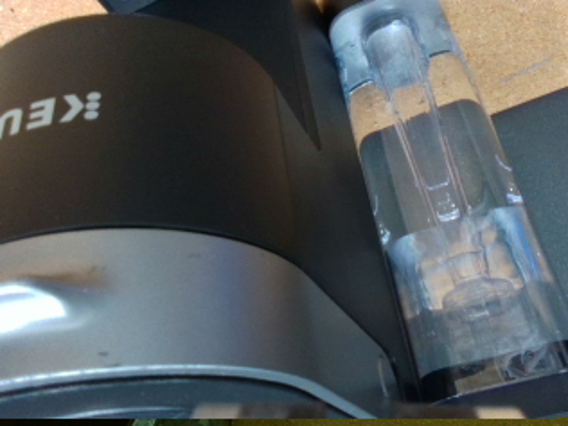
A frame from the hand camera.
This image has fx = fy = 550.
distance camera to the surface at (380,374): 0.203m
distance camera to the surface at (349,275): 0.209m
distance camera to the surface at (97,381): 0.115m
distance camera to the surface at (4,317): 0.112m
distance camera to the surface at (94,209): 0.130m
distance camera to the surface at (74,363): 0.111m
